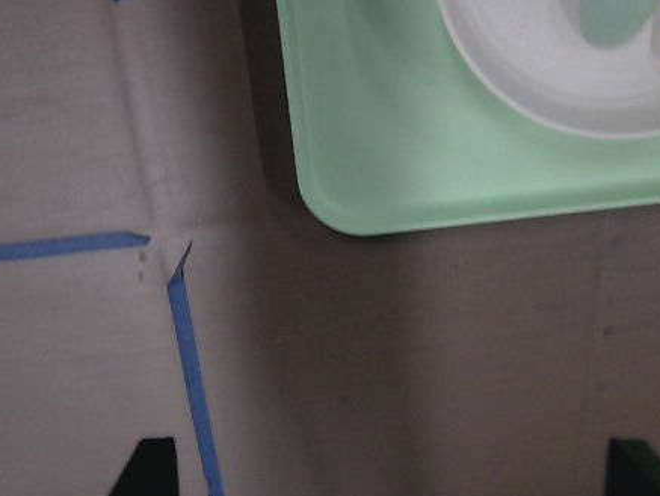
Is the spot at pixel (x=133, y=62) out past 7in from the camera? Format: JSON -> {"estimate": true}
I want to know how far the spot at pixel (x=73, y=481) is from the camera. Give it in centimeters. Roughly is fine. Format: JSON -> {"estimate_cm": 43}
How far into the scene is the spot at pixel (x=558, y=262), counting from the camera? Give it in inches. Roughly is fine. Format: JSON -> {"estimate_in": 15}
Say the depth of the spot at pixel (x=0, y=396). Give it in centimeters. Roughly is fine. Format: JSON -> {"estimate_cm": 40}
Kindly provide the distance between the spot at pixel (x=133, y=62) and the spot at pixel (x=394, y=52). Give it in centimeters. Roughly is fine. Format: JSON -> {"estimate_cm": 12}
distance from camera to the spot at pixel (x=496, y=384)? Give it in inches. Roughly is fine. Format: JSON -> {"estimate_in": 16}
